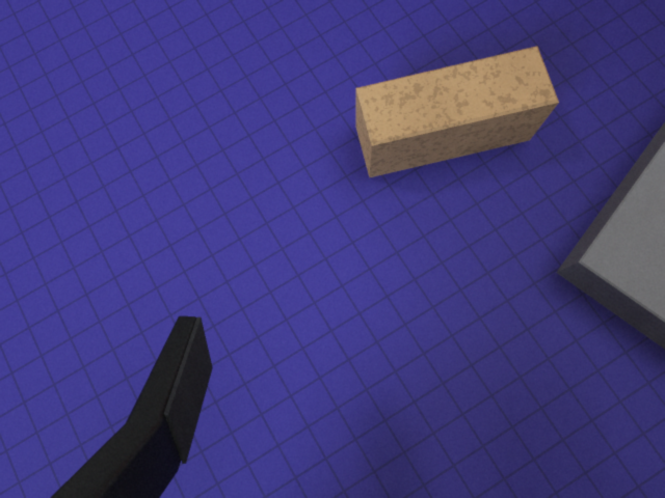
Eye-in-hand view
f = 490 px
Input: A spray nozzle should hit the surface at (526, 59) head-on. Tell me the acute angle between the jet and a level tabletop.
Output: 90°.
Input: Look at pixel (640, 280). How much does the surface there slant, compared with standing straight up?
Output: 90°.
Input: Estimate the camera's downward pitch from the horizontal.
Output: 76°.
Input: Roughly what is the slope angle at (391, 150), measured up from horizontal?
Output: 90°.
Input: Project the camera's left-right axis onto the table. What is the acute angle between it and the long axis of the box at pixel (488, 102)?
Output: 13°.
